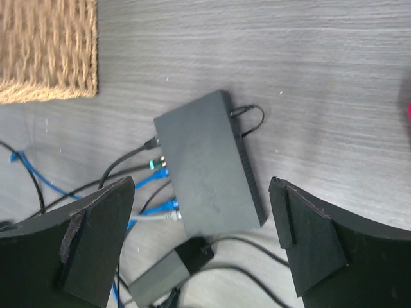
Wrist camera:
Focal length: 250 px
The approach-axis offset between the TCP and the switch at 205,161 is 10.2 centimetres.
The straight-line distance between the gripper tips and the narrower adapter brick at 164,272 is 19.8 centimetres.
